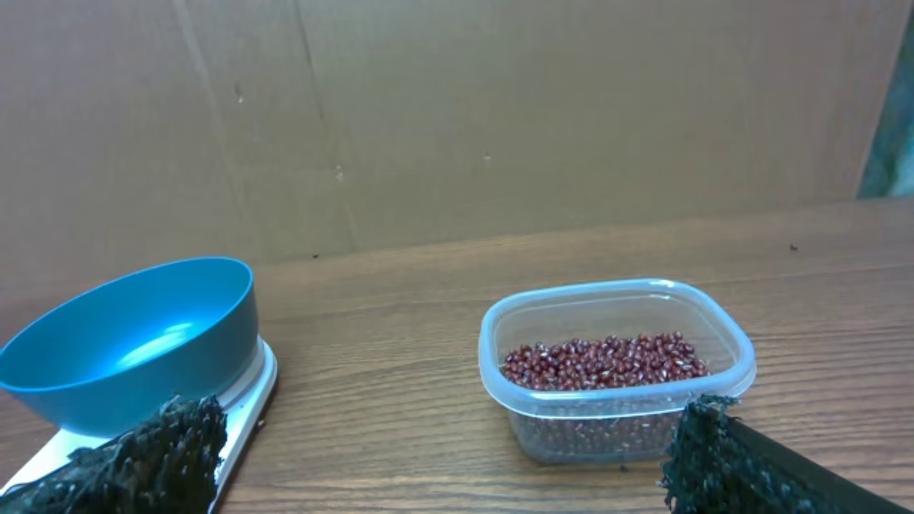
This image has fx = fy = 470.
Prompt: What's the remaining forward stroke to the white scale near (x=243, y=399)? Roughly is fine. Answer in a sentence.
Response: The forward distance from the fingertips along the gripper's pointing direction to the white scale is 207 mm.

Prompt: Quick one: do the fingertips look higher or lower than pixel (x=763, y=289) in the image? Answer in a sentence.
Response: The fingertips are lower in the image.

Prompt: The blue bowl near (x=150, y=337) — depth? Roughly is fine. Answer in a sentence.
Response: Judging by eye, the blue bowl is 409 mm from the camera.

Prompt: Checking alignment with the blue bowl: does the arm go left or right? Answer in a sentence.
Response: Compared with the jaws, the blue bowl is off to the left.

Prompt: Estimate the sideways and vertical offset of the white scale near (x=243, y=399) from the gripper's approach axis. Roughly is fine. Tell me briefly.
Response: Move 165 mm left and 181 mm down.

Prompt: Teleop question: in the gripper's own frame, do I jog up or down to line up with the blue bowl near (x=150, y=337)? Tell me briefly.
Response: Move the gripper down.

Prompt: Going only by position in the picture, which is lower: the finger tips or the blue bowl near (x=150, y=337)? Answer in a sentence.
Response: The finger tips are lower in the picture.

